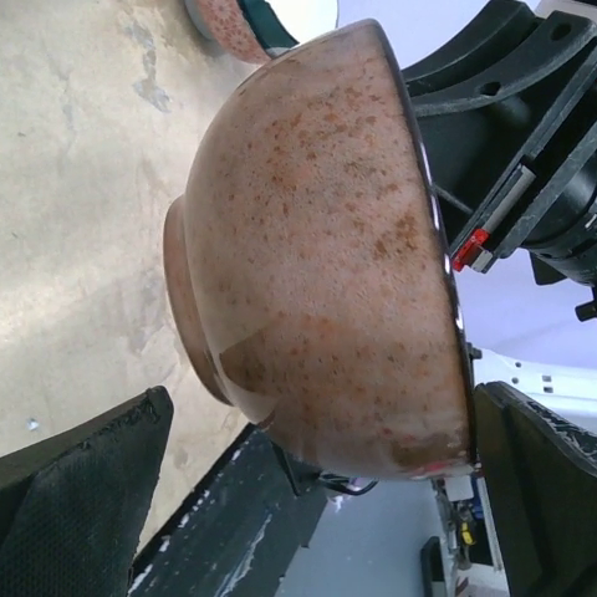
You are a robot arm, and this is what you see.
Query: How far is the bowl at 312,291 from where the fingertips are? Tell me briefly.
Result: Measured at the fingertips, my distance to the bowl at 312,291 is 4.9 centimetres.
